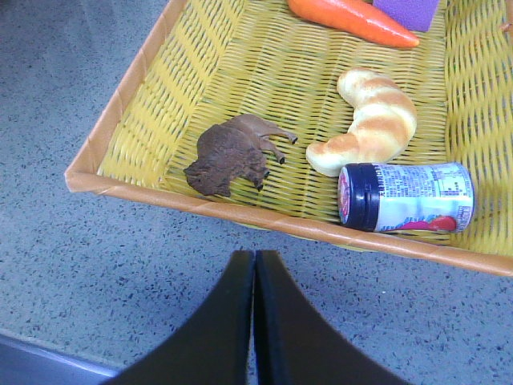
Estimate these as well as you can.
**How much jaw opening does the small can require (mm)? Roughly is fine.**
44 mm

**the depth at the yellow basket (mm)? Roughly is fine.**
222 mm

